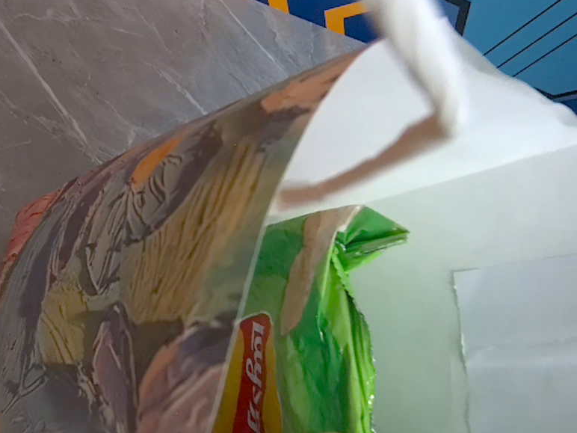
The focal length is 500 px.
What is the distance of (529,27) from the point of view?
749 mm

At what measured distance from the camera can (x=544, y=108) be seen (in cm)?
20.5

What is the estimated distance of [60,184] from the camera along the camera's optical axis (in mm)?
355

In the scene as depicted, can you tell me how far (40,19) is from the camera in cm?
39.9

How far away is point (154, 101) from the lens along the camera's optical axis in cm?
44.3

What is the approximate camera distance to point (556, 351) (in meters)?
0.239

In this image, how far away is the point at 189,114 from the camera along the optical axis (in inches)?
18.21

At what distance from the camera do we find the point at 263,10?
584 mm

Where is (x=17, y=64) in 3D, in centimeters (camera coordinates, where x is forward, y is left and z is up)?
(36.9, 21.7, 11.6)

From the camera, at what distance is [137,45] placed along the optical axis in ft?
1.490
